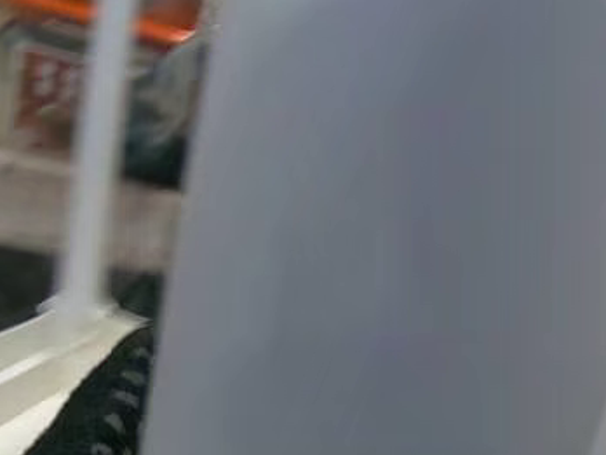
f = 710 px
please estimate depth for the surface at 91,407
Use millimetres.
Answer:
74
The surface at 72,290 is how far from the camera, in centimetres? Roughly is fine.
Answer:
61
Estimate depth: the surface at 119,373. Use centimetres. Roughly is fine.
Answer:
8
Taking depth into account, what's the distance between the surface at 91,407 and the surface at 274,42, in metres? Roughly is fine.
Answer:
0.04
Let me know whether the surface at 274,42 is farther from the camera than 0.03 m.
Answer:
yes
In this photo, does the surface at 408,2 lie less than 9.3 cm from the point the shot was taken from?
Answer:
yes
